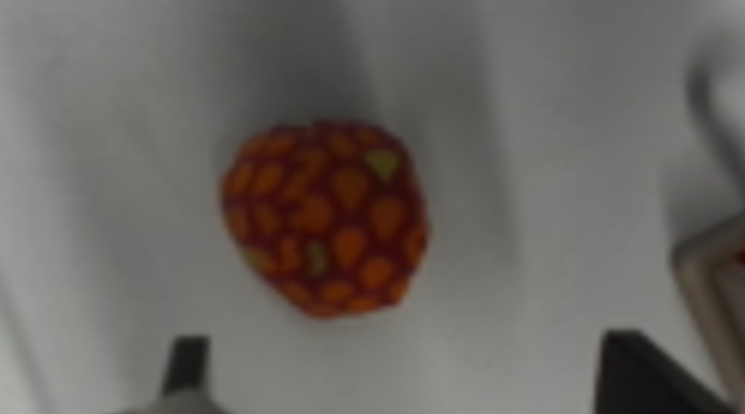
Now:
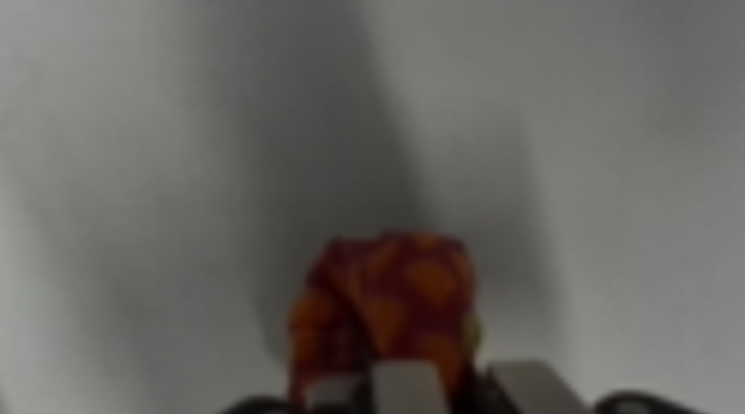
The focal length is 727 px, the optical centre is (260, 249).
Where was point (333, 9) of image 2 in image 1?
out of view
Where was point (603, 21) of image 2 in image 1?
[521, 20]
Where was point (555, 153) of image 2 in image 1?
[477, 120]
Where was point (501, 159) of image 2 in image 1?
[436, 121]
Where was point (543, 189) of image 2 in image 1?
[466, 147]
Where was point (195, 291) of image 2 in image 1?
[192, 207]
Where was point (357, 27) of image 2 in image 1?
[333, 9]
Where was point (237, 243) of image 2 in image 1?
[228, 171]
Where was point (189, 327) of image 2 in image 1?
[185, 235]
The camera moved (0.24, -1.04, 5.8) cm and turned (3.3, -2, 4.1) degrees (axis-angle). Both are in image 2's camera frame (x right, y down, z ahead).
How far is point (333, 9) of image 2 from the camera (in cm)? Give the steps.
Same point in image 1: out of view, so can't triangulate
Depth by eye ~ 18.5 cm
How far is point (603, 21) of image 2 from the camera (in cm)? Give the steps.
Same point in image 1: (521, 20)
Lens distortion: small
Without the rotation = (521, 20) rotated by (-3.3, 2, -4.1) degrees = (530, 44)
Shift in x = 530 - 603 = -73 px
Pixels from centre = 530 - 260 = 270 px
Depth = (focal length * move right - pixels from centre * move ahead) / shift = (727 * 0.24 - 270 * 5.8) / (-73) = (174.48 - 1566) / (-73) = -1391.52 / (-73) = 19.1 cm
